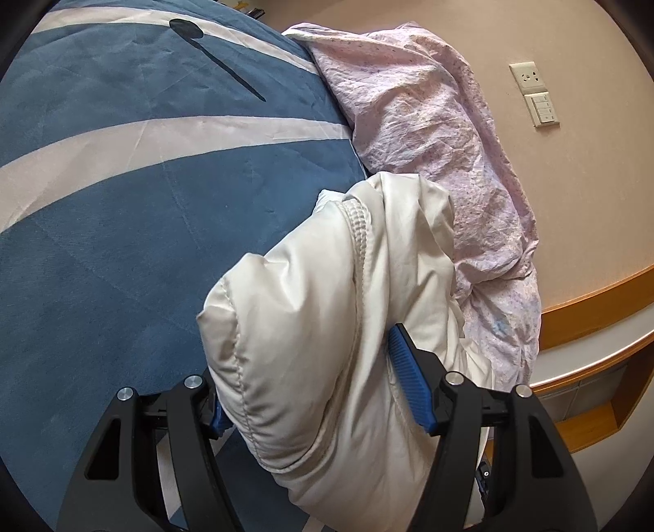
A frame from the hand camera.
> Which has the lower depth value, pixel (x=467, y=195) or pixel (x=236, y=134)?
pixel (x=236, y=134)
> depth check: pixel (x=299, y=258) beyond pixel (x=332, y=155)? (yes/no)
no
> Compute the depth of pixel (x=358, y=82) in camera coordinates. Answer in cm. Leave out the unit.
33.3
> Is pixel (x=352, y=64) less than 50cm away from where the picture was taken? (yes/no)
yes
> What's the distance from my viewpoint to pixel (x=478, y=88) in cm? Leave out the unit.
33.6
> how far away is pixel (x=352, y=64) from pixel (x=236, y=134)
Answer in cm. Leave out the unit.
32.7
